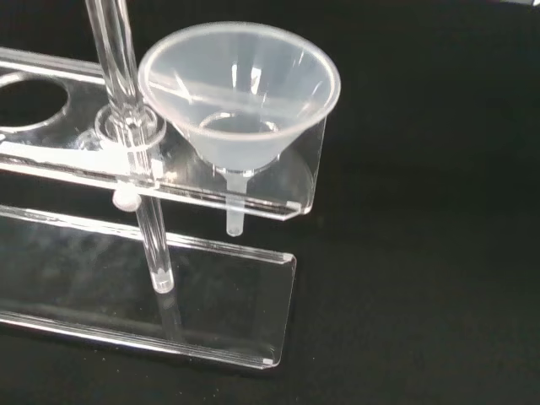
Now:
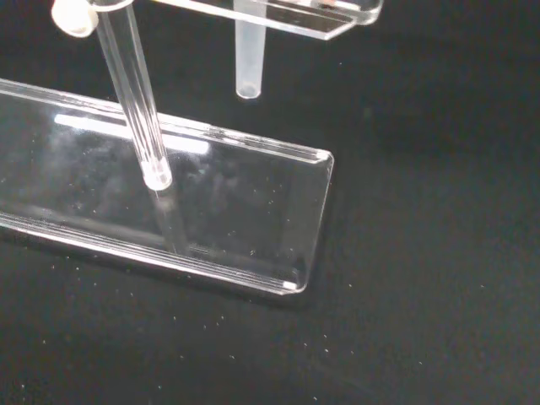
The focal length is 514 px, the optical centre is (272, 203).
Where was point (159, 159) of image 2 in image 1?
[165, 271]
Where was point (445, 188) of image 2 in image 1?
[380, 278]
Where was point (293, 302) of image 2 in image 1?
[271, 374]
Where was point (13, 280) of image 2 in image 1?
[56, 371]
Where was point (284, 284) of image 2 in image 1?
[264, 361]
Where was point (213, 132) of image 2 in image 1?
[204, 243]
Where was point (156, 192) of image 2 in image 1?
[162, 294]
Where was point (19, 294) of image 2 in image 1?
[61, 382]
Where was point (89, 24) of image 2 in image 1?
[134, 203]
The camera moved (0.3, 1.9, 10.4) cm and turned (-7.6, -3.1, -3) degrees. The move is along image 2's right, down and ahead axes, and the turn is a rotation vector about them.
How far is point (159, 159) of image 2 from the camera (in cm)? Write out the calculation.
In image 1: (165, 271)
Lens distortion: small
With the camera's turn undone = (165, 271) rotated by (7.6, 3.1, 3) degrees = (193, 197)
Shift in y = 197 - 159 = 38 px
Pixels from centre = 197 - 203 = -6 px
Depth = (focal length * move down - pixels from centre * move ahead) / shift = (514 * 1.9 - (-6) * 10.4) / 38 = (976.6 - (-62.4)) / 38 = 1039 / 38 = 27.3 cm
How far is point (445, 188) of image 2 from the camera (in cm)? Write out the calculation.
In image 1: (380, 278)
Lens distortion: small
With the camera's turn undone = (380, 278) rotated by (7.6, 3.1, 3) degrees = (406, 216)
Shift in x = 406 - 445 = -39 px
Pixels from centre = 406 - 272 = 134 px
Depth = (focal length * move right - pixels from centre * move ahead) / shift = (514 * 0.3 - 134 * 10.4) / (-39) = (154.2 - 1393.6) / (-39) = -1239.4 / (-39) = 31.8 cm
